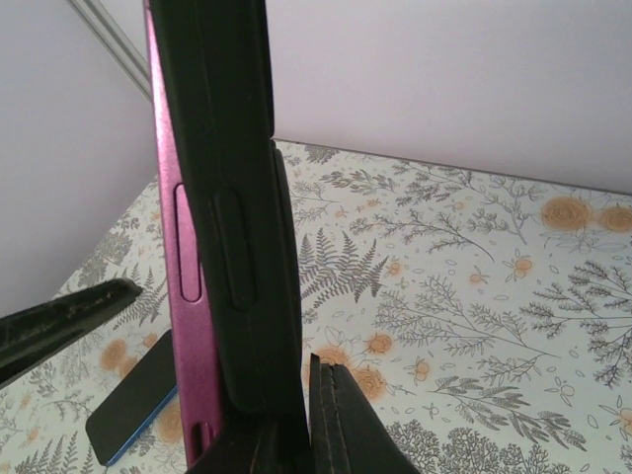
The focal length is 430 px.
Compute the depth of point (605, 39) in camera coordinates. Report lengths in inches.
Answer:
11.8
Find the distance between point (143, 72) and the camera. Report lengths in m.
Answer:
0.703
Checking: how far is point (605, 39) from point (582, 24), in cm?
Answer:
1.9
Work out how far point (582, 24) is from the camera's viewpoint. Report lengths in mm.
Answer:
299
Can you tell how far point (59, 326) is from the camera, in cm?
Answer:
10.0
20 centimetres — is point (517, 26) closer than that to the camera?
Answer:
no
